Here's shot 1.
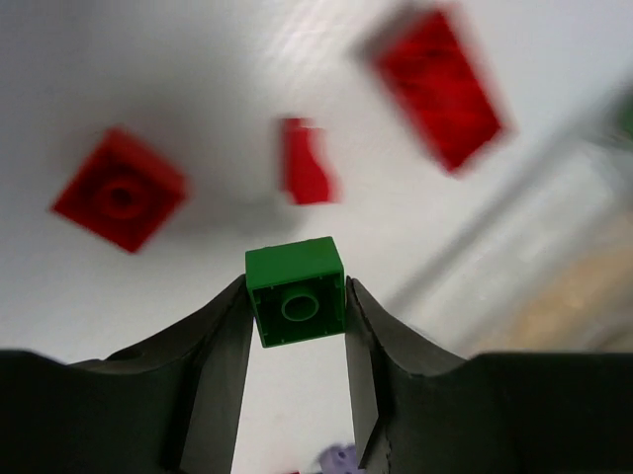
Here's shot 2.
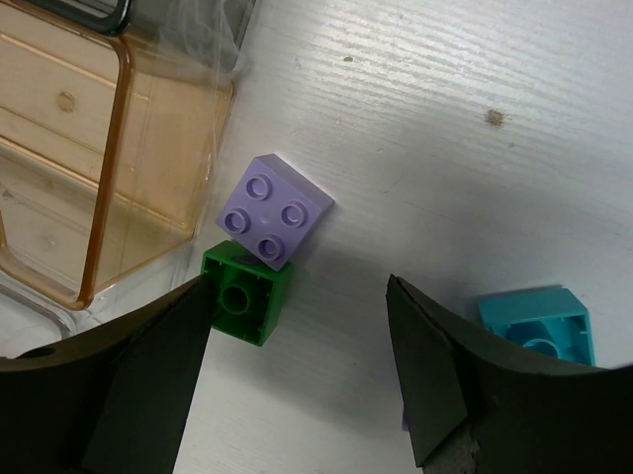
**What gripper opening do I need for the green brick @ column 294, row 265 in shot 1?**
33mm or so.

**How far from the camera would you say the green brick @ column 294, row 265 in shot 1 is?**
That's 134mm.

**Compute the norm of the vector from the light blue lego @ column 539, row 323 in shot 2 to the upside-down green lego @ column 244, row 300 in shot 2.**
Straight line: 107mm.

